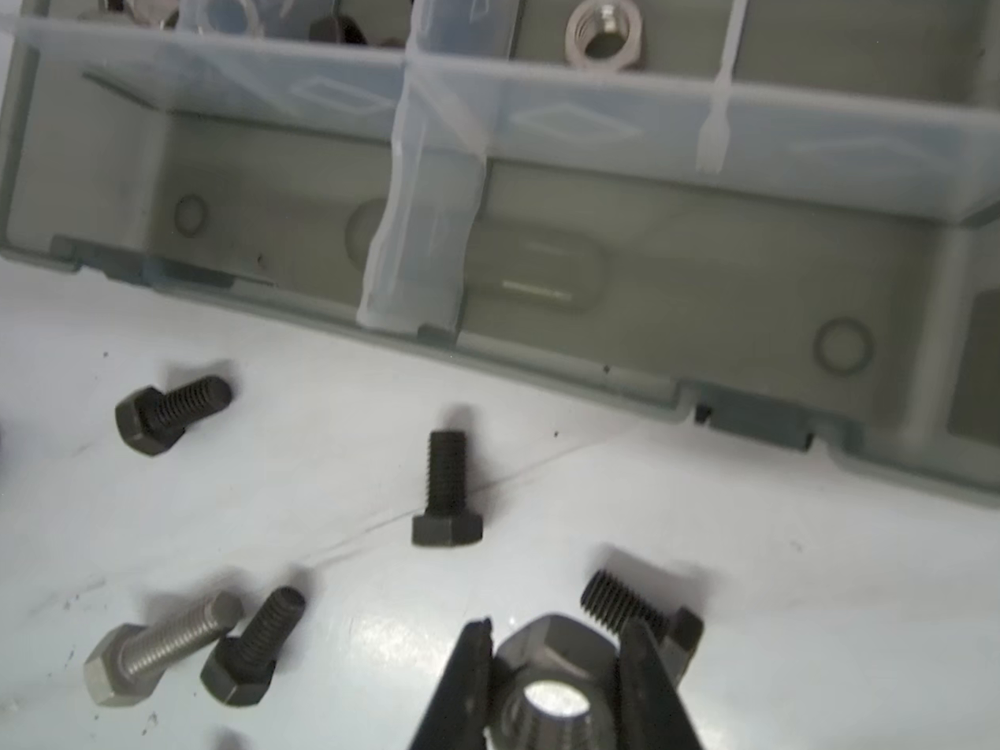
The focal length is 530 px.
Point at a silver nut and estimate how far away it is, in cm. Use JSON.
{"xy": [603, 33], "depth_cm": 17.3}
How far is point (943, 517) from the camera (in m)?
0.148
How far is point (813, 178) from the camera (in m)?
0.141
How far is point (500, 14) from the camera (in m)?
0.169
